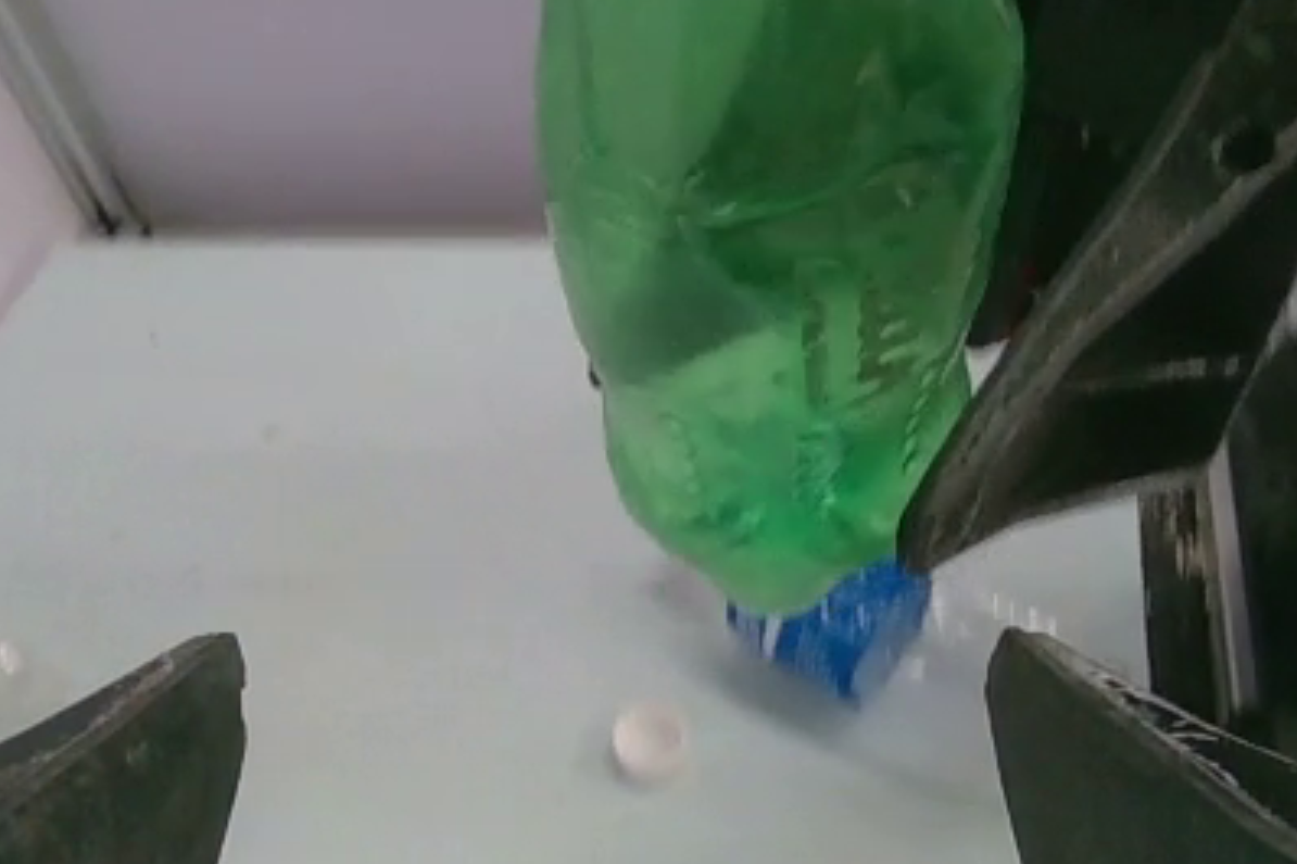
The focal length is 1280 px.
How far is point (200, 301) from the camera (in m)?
0.82
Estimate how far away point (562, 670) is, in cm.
59.1
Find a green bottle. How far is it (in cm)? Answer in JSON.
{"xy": [783, 44], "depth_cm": 13.4}
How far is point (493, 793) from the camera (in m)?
0.55
